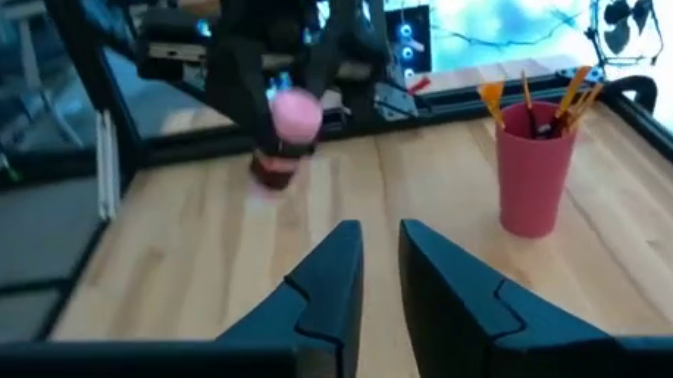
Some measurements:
> Which one is more distant from the lens: the spot at [492, 233] or the spot at [108, 30]?
[a] the spot at [492, 233]
[b] the spot at [108, 30]
b
> How far does the spot at [634, 3] lie from the point of view of this shot?
[a] 233 cm
[b] 341 cm
a
> what depth is the spot at [150, 34] at
[a] 60 cm
[b] 30 cm
b
> Report the depth value at the spot at [434, 343].
[a] 9 cm
[b] 18 cm
a
> Work out how far the spot at [175, 234] is from the camera's viewpoint.
[a] 93 cm
[b] 62 cm
b
> Between the spot at [634, 3] and the spot at [108, 30], how far is it?
[a] 34 cm
[b] 66 cm
[c] 259 cm
[d] 131 cm
c
